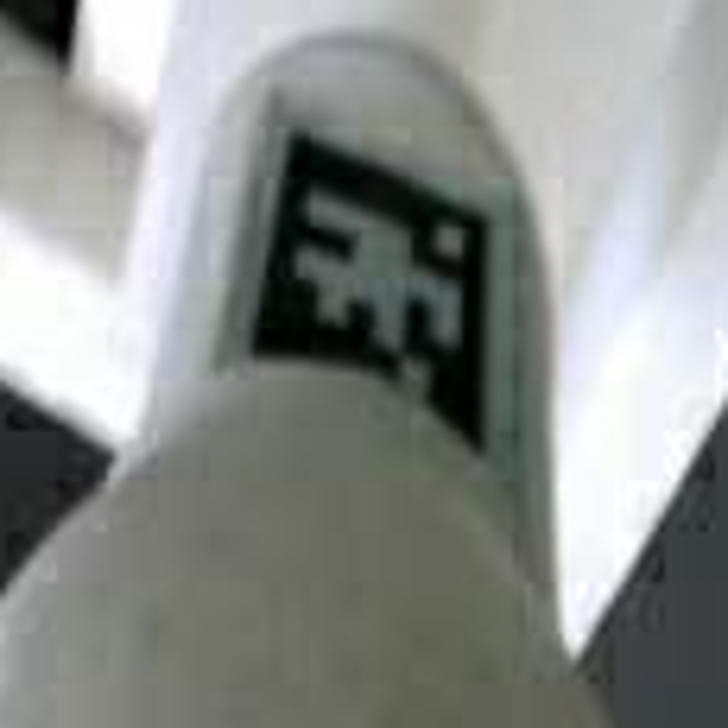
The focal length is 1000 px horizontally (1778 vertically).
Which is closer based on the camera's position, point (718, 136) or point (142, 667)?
point (142, 667)

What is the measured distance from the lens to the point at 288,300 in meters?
0.099

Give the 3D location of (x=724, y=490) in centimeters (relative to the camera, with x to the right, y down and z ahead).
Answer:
(8.1, 1.6, 23.5)

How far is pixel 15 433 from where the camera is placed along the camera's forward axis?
229 mm

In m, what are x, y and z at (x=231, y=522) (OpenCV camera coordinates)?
(-0.010, 0.007, 0.073)

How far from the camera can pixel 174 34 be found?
129 mm

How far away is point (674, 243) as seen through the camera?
173 millimetres

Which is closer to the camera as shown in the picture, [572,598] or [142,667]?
[142,667]

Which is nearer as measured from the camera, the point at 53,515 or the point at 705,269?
the point at 705,269

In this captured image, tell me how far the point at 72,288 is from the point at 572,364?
0.304 feet

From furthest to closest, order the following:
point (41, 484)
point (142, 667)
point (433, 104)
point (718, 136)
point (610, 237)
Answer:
point (41, 484) > point (610, 237) > point (718, 136) > point (433, 104) > point (142, 667)

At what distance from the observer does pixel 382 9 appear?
0.127 meters

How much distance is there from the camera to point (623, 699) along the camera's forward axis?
0.259 m

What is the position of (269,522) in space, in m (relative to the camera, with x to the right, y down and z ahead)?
(-0.007, 0.007, 0.073)

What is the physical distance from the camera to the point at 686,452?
0.621 ft

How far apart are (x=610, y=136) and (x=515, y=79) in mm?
13

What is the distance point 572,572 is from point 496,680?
0.435 feet

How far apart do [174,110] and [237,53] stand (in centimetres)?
1.0

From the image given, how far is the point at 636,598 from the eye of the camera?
247 millimetres

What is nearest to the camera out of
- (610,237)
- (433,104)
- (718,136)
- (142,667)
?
(142,667)

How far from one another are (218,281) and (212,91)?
3.4 cm

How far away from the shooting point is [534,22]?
128 mm
